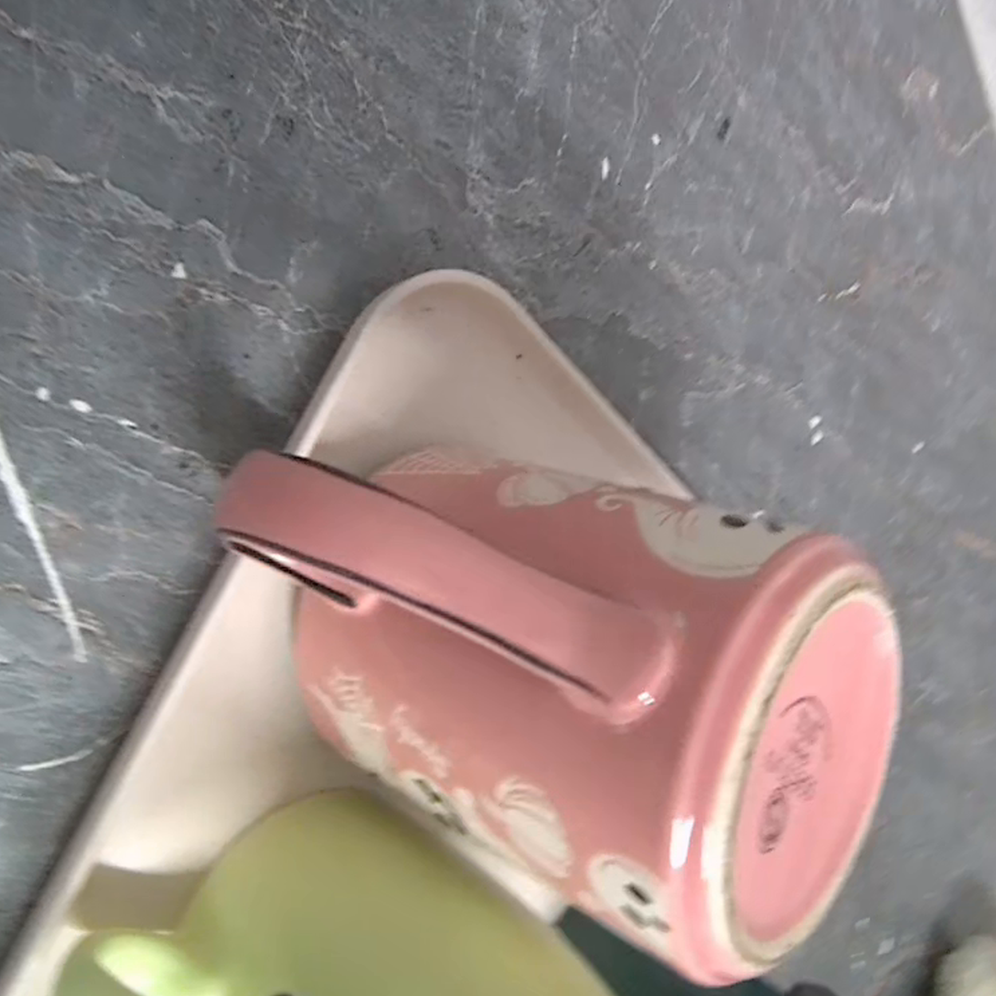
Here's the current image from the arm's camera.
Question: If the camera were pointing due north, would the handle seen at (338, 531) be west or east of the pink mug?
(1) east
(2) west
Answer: 2

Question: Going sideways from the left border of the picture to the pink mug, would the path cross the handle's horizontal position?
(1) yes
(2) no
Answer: 1

